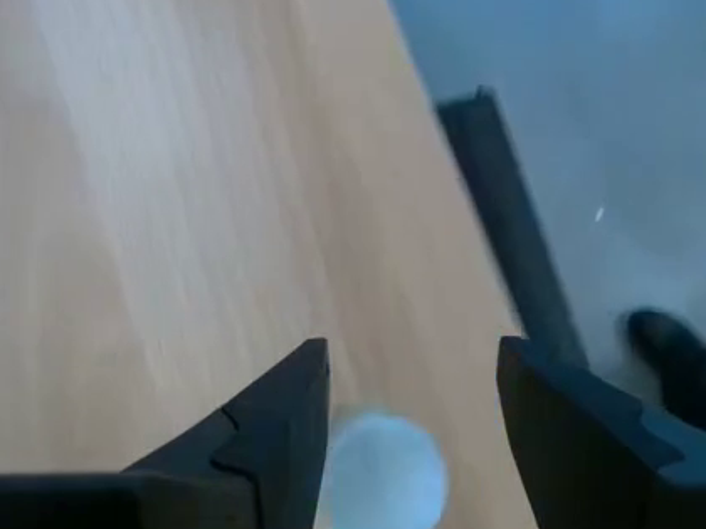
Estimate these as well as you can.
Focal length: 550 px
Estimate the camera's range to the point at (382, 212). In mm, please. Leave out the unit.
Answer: 182
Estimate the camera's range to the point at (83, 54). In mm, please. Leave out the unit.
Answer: 187
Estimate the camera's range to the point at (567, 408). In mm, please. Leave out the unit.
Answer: 76
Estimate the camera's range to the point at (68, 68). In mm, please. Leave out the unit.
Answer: 185
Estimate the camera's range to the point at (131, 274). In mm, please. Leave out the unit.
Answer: 175
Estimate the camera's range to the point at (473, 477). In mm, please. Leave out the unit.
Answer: 169
